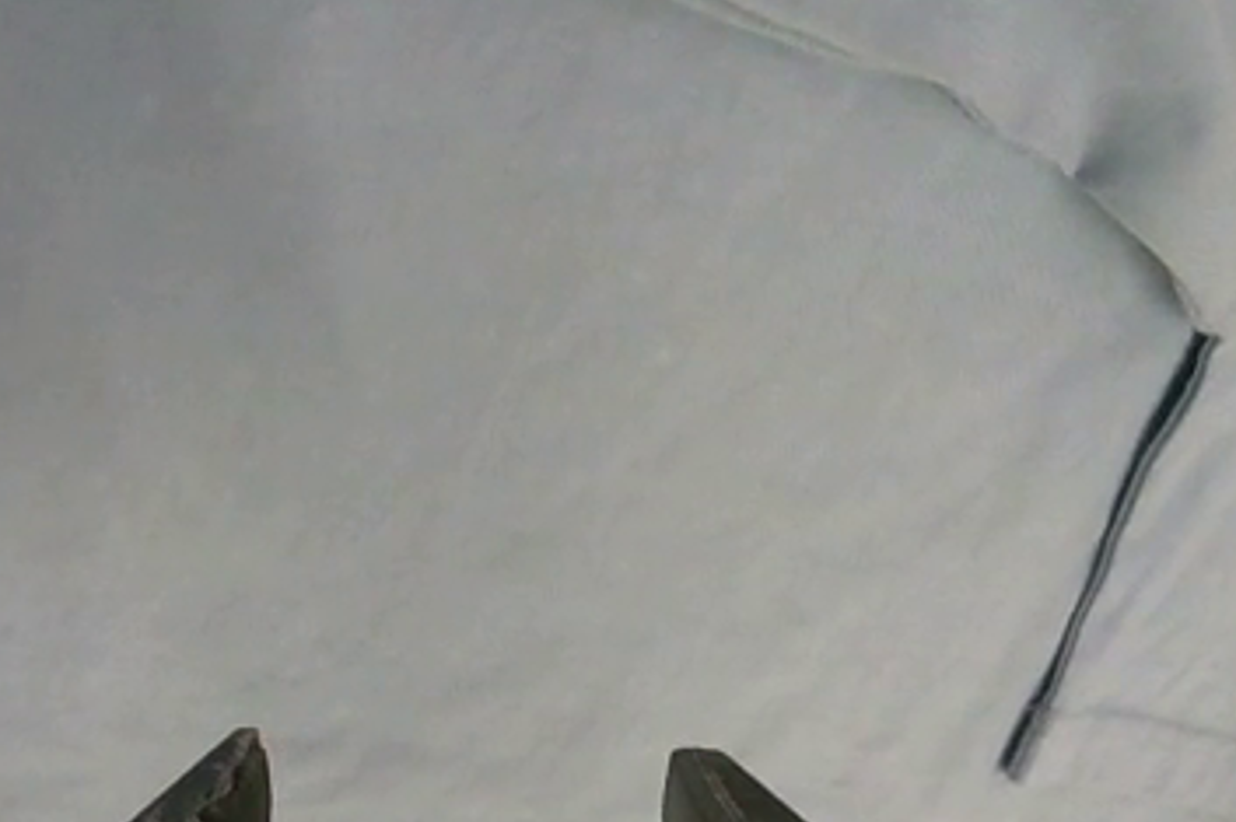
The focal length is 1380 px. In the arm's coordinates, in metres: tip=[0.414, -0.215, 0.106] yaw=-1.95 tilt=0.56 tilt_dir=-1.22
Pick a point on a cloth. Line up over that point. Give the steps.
Cloth: pixel (509, 271)
Going straight down, the gripper lands at: (242, 453)
Gap right in the picture ≈ 0.046 m
Gap up in the picture ≈ 0.025 m
Picture right, in the arm's axes = (cos(yaw), sin(yaw)) = (cos(-1.95), sin(-1.95)) = (-0.370, -0.929)
Picture up, in the arm's axes = (-sin(yaw), cos(yaw)) = (0.929, -0.370)
Move = gap right · picture right + gap up · picture up = 0.046 · (-0.370, -0.929) + 0.025 · (0.929, -0.370) = (0.006, -0.052) m
Target = tip + move = (0.414, -0.215) + (0.006, -0.052) = (0.420, -0.267) m
Distance to move = √(0.006² + (-0.052)²) = 0.052 m
Lined up before moving (within 0.02 m)? 0.052 ≥ 0.02, so no
